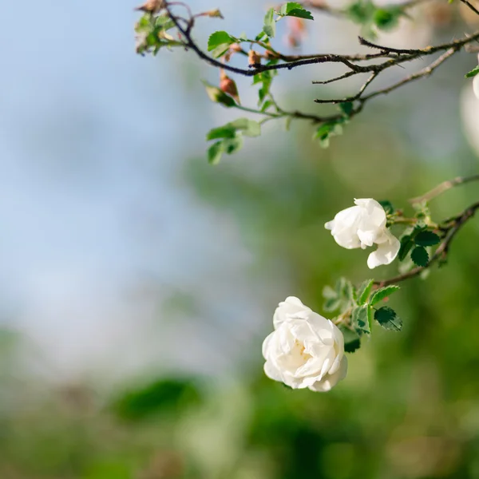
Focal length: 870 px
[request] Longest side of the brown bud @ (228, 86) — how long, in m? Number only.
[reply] 0.019
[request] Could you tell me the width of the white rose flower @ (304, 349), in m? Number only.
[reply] 0.046
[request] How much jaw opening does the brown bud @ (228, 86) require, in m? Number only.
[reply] 0.008
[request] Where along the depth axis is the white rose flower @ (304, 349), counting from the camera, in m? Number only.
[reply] 0.415
